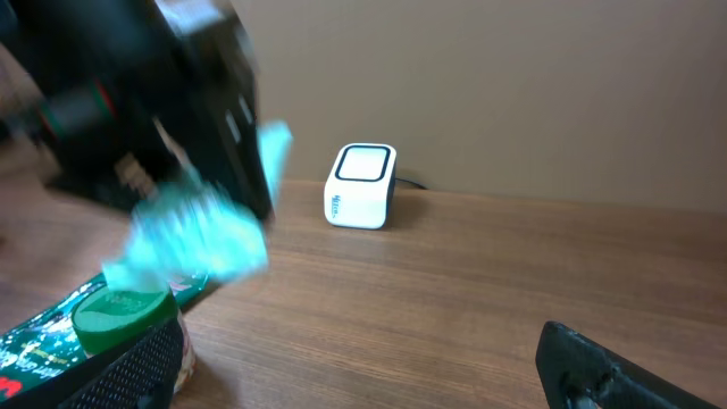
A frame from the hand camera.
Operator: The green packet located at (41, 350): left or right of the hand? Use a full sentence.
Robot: Compared with the jaws, the green packet located at (41, 350) is off to the left.
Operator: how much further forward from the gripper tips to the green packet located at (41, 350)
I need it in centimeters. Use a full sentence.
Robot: The approach depth from the fingertips to the green packet located at (41, 350) is about 16.4 cm.
